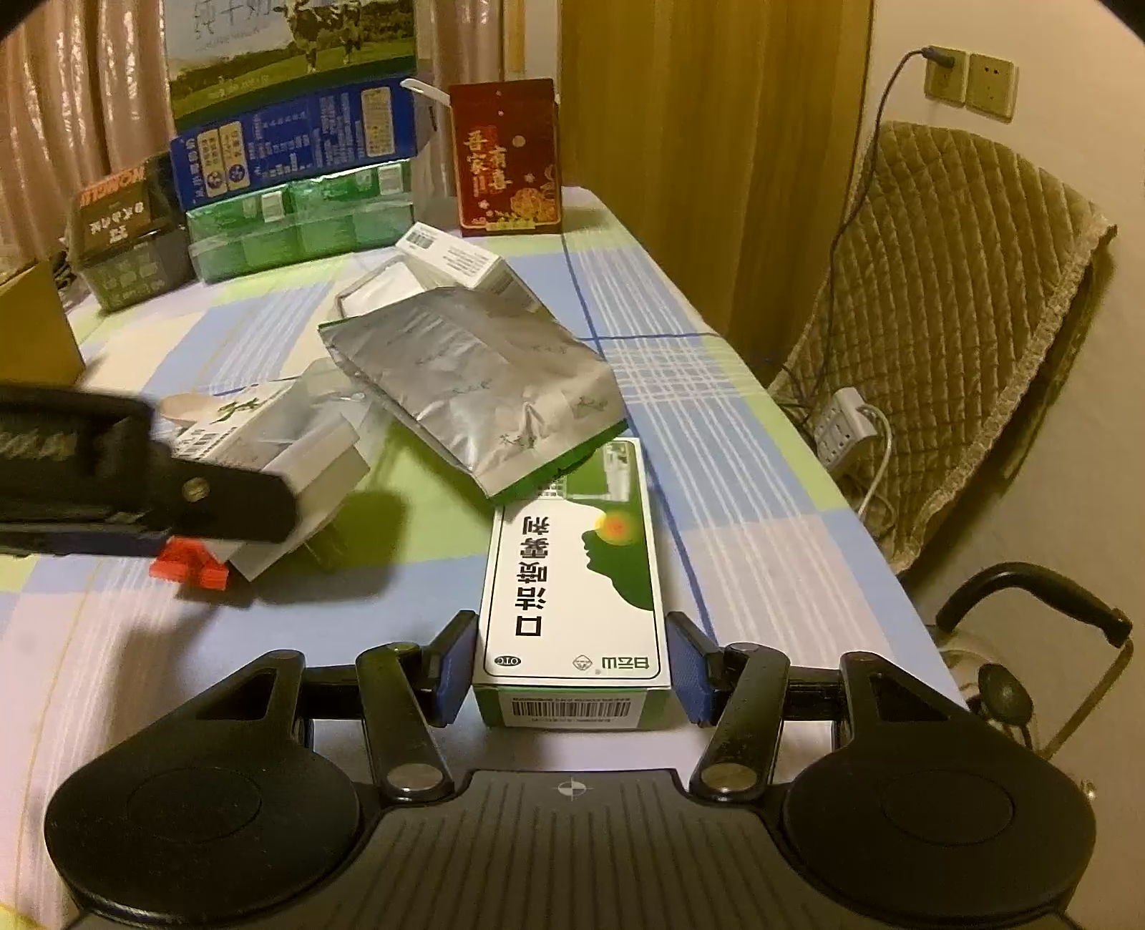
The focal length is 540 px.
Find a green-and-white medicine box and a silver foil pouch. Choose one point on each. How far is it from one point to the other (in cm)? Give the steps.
Green-and-white medicine box: at (573, 566), depth ≈ 15.2 cm
Silver foil pouch: at (473, 387), depth ≈ 20.5 cm
Difference across the image ≈ 7.4 cm
Depth difference = 20.5 - 15.2 = 5.3 cm
Total distance = √(difference across the image² + depth difference²) = √(7.4² + 5.3²) = 9.1 cm
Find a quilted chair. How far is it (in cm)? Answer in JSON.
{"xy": [952, 322], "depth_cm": 51.8}
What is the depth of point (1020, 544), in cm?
52.4
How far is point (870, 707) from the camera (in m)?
0.067
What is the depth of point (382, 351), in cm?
23.1
